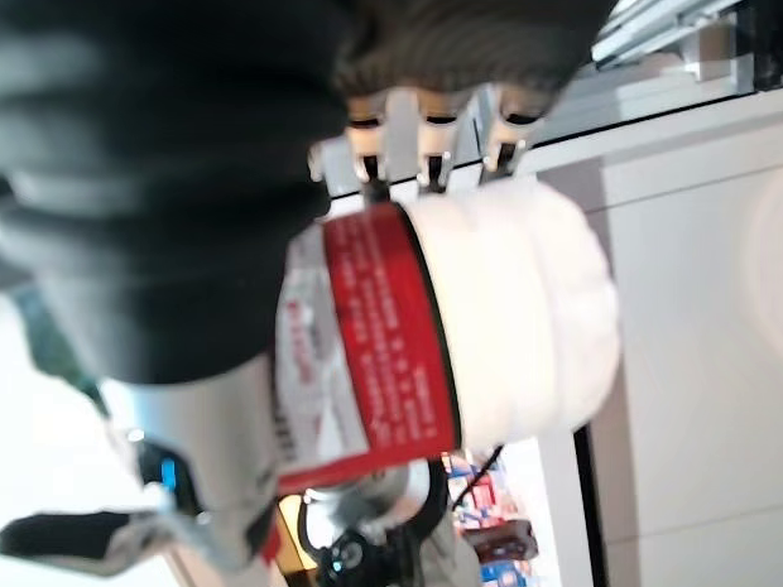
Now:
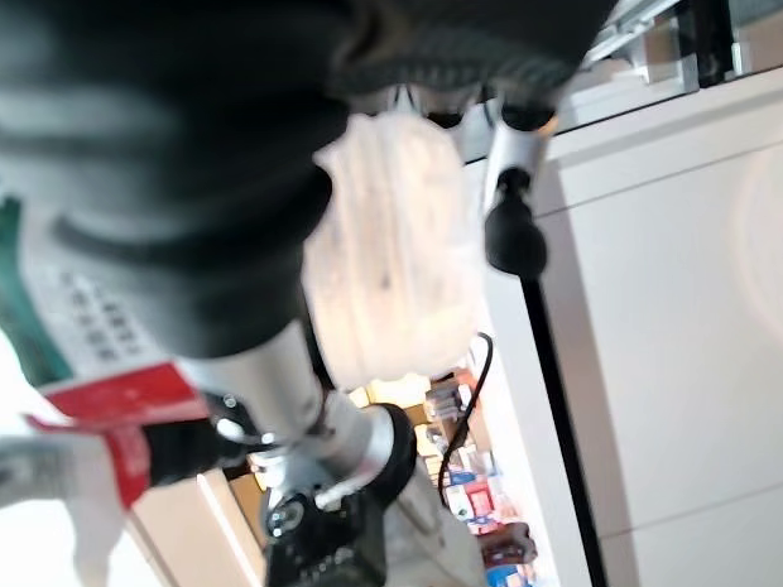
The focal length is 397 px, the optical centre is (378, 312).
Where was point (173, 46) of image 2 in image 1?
on the gripper
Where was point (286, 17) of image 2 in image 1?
on the gripper
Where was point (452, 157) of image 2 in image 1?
moved
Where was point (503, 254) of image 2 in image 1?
moved
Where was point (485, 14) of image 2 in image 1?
on the gripper
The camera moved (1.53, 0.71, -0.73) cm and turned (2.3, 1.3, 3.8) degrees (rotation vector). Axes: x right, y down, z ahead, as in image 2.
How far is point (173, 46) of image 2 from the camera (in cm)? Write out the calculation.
In image 1: it moves with the camera, so can't triangulate
Depth ≈ 4.2 cm
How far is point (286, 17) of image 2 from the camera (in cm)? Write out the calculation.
In image 1: it moves with the camera, so can't triangulate
Depth ≈ 4.4 cm
